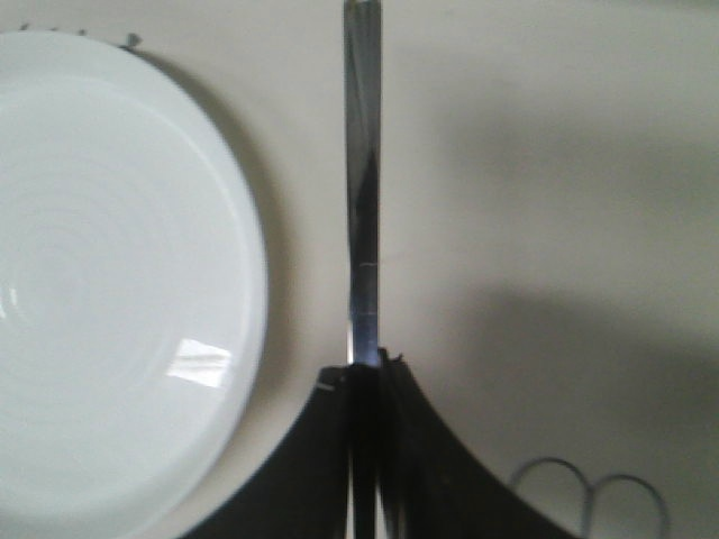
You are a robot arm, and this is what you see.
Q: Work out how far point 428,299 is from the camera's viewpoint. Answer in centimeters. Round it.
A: 19 centimeters
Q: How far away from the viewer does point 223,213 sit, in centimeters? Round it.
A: 19 centimeters
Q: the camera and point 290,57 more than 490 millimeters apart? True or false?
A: false
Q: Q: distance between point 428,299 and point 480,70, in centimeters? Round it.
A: 8 centimeters
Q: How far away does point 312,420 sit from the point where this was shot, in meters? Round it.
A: 0.09 meters
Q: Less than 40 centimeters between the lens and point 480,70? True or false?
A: true
